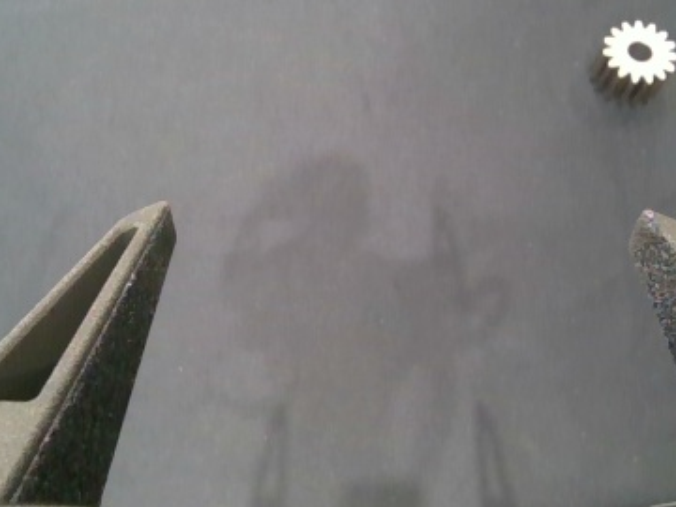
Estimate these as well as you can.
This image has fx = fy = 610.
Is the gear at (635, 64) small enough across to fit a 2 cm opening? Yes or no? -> no
